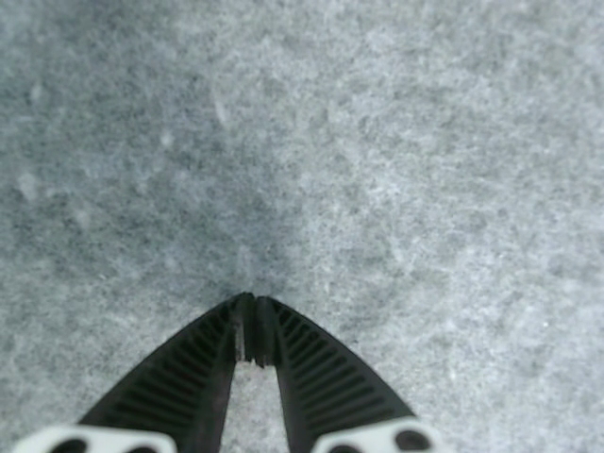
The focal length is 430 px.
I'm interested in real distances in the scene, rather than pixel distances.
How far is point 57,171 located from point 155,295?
1.74 inches

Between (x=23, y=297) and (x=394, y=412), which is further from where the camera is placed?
(x=23, y=297)

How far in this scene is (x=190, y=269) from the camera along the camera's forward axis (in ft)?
0.41

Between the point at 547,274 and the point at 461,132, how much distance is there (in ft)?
0.15

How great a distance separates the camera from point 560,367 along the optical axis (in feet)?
0.41

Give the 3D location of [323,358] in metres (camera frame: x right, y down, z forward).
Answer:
(0.006, 0.031, 0.097)

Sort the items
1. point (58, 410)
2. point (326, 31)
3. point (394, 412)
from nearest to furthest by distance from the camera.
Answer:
point (394, 412) < point (326, 31) < point (58, 410)

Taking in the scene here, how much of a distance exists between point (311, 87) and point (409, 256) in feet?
0.18

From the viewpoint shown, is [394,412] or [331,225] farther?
[331,225]

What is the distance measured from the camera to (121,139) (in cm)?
11.8

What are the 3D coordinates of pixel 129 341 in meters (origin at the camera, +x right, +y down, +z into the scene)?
(-0.050, 0.035, 0.128)

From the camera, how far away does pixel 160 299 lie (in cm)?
12.6

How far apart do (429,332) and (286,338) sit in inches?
1.83

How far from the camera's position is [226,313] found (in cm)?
11.2

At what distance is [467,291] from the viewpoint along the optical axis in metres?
0.12

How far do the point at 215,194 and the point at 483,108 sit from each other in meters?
0.08

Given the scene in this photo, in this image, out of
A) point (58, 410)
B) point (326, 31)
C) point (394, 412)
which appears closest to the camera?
point (394, 412)

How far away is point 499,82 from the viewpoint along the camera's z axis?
113 millimetres

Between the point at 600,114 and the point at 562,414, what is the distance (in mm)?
87

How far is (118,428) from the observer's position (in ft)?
0.25

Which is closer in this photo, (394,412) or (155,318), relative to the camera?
(394,412)

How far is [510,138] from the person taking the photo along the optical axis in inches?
4.55

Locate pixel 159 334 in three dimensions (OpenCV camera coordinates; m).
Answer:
(-0.041, 0.033, 0.128)
